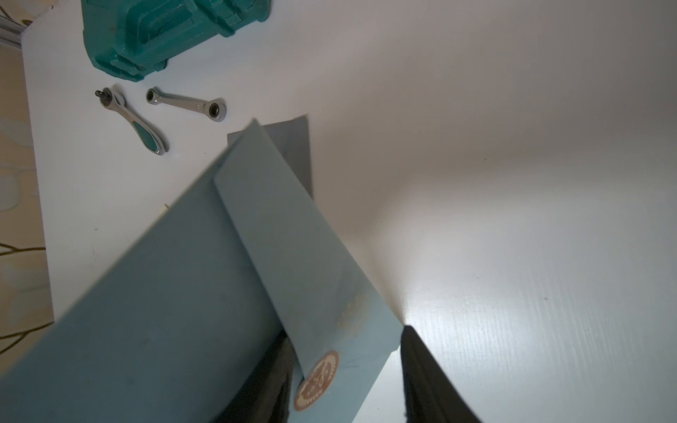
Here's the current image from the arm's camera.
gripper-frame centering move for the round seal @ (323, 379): Left by 1.1 centimeters / down by 3.9 centimeters.
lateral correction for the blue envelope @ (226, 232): Left.
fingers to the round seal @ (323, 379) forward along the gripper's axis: 0.9 centimeters.
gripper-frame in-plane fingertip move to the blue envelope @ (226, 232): Left by 4.1 centimeters / up by 4.4 centimeters.
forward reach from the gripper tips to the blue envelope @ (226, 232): 0.7 centimeters.
